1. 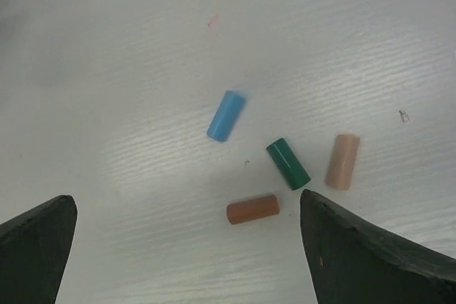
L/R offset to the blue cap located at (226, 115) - right 0.02m
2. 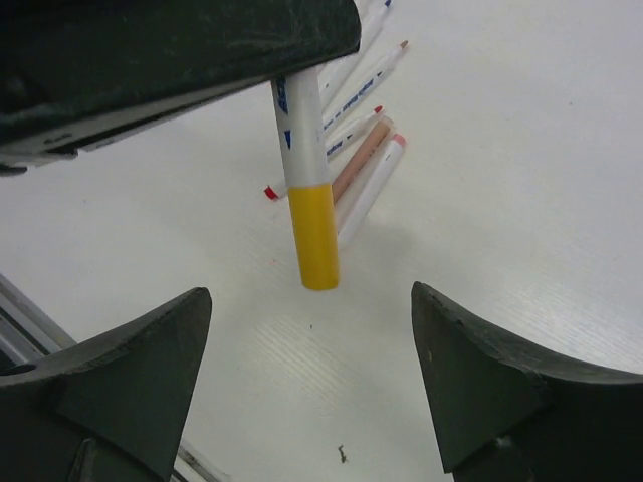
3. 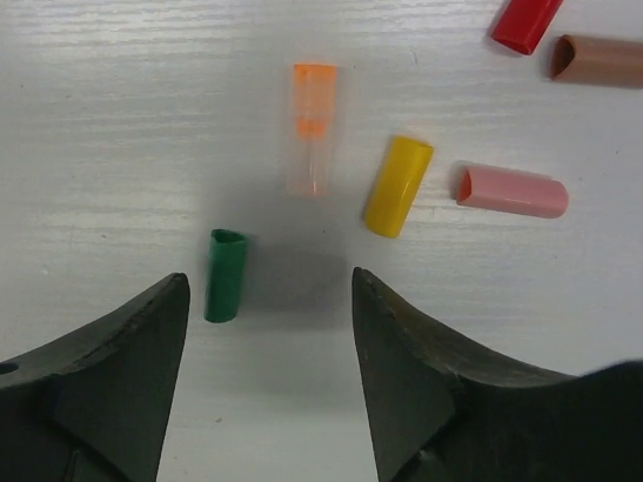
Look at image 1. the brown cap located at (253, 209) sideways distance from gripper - right 0.04m
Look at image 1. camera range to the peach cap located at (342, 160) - 0.22m
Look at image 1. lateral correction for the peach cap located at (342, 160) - right 0.09m
